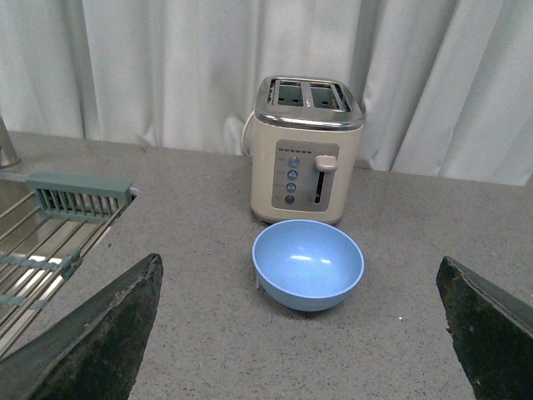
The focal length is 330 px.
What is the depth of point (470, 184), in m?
0.699
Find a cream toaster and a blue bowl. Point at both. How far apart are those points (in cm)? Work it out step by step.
Cream toaster: at (308, 118), depth ≈ 43.4 cm
Blue bowl: at (310, 264), depth ≈ 46.1 cm
Gap across the image ≈ 19.5 cm
Depth gap = 46.1 - 43.4 = 2.7 cm
Distance = sqrt(gap across the image^2 + depth gap^2) = sqrt(19.5^2 + 2.7^2) = 19.7 cm
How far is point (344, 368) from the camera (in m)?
0.343
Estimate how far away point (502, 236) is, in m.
0.554
